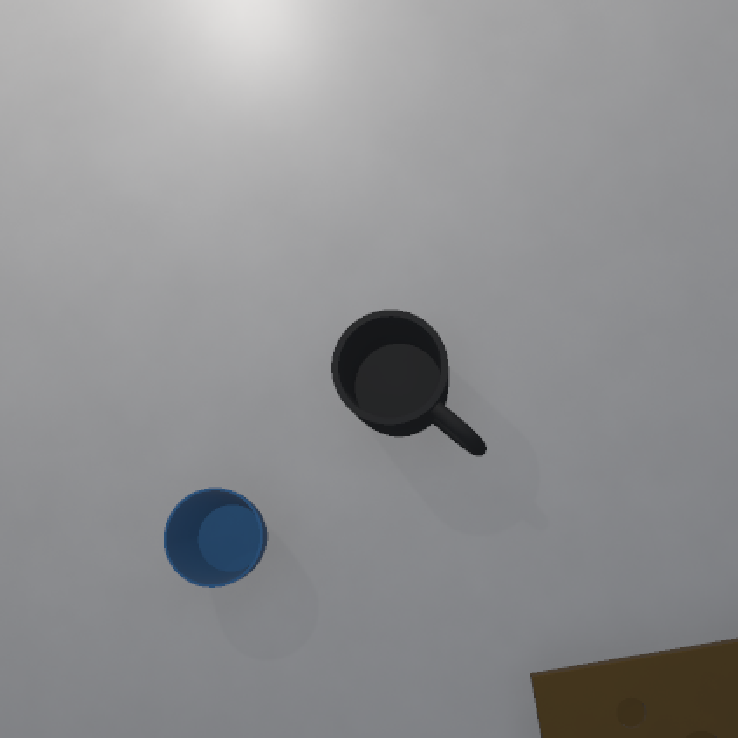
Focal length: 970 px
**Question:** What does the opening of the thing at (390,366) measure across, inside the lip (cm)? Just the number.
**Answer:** 6.2

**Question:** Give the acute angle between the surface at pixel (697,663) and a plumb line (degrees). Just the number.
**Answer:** 90

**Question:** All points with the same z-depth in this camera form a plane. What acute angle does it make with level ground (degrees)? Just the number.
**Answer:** 12

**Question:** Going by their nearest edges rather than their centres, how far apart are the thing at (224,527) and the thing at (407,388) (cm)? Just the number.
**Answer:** 8.4

